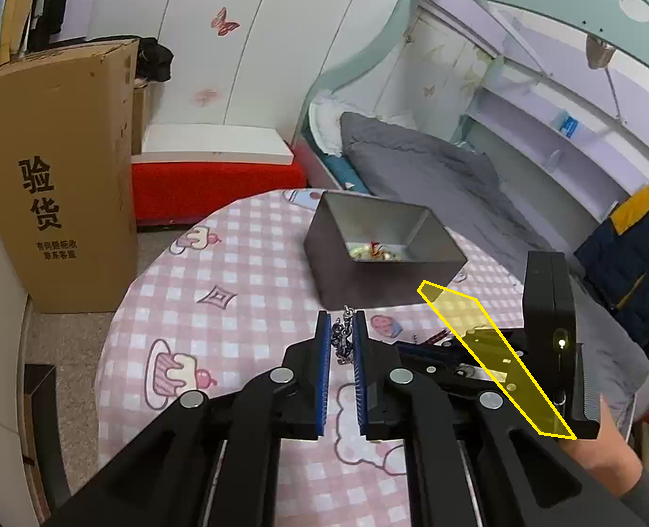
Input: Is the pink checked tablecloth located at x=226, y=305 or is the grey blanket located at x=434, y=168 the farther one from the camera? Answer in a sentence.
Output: For the pink checked tablecloth located at x=226, y=305 versus the grey blanket located at x=434, y=168, the deeper object is the grey blanket.
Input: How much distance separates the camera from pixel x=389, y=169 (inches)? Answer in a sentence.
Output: The estimated depth of pixel x=389, y=169 from the camera is 42.3 inches.
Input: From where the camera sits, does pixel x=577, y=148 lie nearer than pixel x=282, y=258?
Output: no
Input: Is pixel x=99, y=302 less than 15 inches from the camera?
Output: no
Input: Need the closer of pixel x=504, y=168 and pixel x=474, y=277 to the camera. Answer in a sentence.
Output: Of the two, pixel x=504, y=168 and pixel x=474, y=277, the one nearest the camera is pixel x=474, y=277.
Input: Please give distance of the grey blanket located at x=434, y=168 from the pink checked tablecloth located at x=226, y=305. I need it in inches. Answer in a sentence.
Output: As the crow flies, the grey blanket located at x=434, y=168 to the pink checked tablecloth located at x=226, y=305 is 50.0 inches.
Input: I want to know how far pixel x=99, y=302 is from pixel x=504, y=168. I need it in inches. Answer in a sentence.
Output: The real-world distance between pixel x=99, y=302 and pixel x=504, y=168 is approximately 87.2 inches.
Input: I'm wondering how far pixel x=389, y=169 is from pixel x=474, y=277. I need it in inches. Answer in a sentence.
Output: Measured point to point, pixel x=474, y=277 and pixel x=389, y=169 are 31.2 inches apart.
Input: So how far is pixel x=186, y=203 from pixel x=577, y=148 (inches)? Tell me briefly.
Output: The distance of pixel x=186, y=203 from pixel x=577, y=148 is about 76.1 inches.
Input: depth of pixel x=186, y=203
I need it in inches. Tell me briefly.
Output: Pixel x=186, y=203 has a depth from the camera of 41.6 inches.
